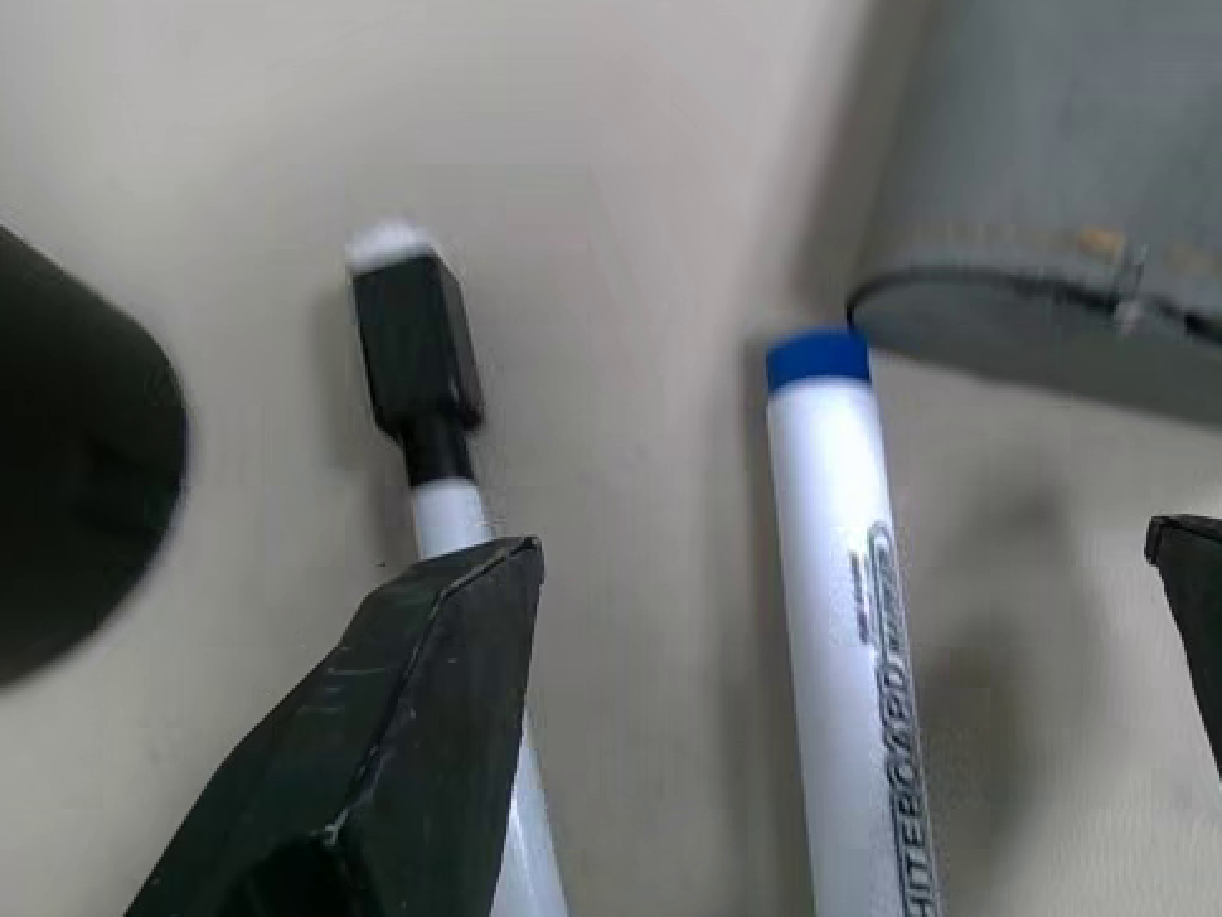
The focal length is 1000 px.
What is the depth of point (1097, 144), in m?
0.110
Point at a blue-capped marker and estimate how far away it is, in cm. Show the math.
Location: (850, 701)
Endpoints: (793, 682), (911, 670)
Span in pixels = sqrt((911 - 793)^2 + (682 - 670)^2) = 119 px
Real span ≈ 1.3 cm
Distance from the camera = focal length * real span / span in pixels = 1000 * 1.3 / 119 = 10.9 cm
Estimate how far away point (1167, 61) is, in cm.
11.3
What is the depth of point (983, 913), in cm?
11.2
